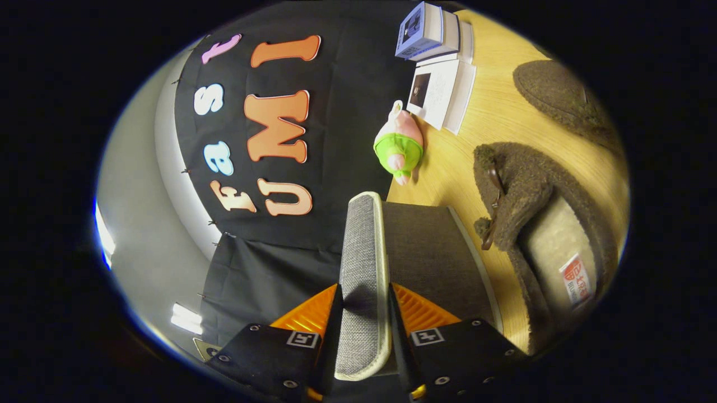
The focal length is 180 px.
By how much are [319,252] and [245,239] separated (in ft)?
2.06

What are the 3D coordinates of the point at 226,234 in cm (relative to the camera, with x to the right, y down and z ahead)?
(-115.9, 25.1, 122.4)

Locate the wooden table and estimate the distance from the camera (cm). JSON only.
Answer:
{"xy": [493, 112], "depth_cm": 16.5}

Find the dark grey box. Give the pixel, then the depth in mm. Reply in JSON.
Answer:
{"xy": [434, 252], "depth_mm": 201}

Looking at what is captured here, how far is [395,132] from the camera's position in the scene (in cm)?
37.0

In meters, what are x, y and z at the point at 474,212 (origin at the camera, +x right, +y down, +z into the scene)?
(0.158, 0.006, 0.228)

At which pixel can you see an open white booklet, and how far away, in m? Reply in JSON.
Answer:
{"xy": [442, 92], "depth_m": 0.240}

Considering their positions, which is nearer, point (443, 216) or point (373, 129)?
point (443, 216)

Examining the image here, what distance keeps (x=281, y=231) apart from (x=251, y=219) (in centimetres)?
23.4

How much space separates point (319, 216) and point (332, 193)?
20.4 centimetres

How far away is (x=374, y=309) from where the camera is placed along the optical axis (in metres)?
0.11

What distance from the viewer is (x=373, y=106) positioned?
580 millimetres

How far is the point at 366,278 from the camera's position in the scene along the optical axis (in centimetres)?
13.8

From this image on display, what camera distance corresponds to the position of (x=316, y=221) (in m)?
1.03

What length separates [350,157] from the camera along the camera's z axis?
743 millimetres

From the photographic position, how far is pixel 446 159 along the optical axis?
12.57 inches

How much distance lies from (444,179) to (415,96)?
281 millimetres

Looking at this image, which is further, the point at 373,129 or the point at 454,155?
the point at 373,129

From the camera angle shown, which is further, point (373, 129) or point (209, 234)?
point (209, 234)

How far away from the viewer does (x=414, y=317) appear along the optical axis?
87mm
